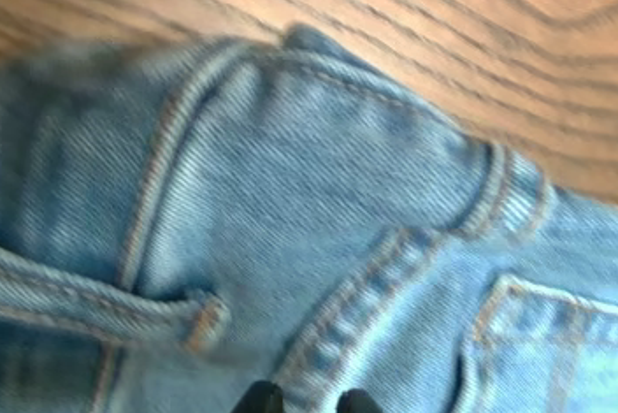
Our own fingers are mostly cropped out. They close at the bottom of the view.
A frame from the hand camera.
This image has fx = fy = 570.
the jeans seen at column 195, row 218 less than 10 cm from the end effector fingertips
yes
